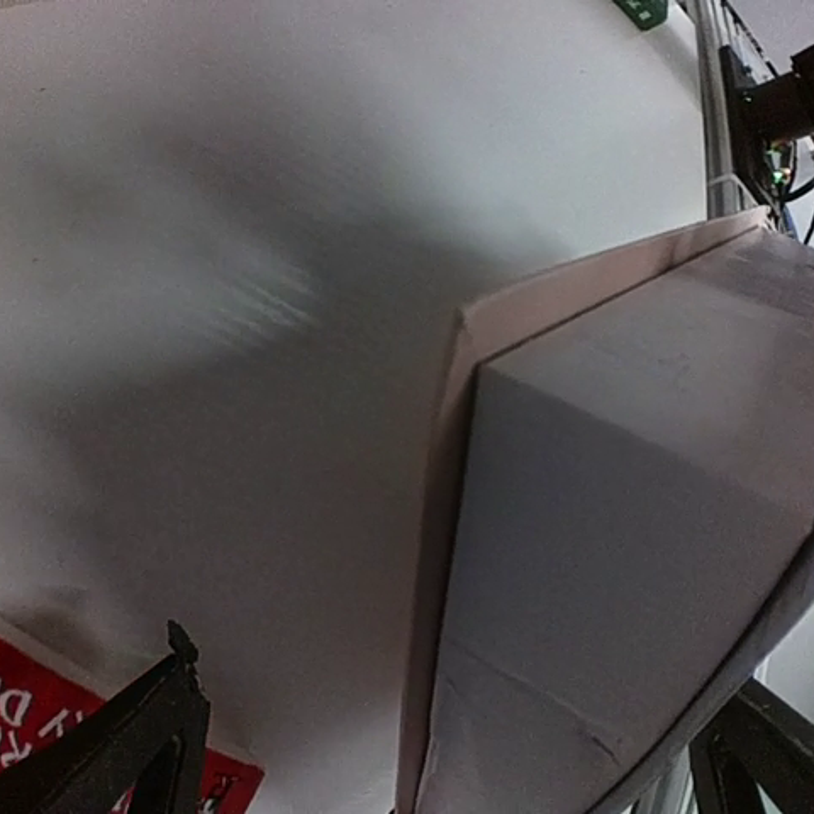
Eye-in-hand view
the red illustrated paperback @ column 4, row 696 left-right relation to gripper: Left.
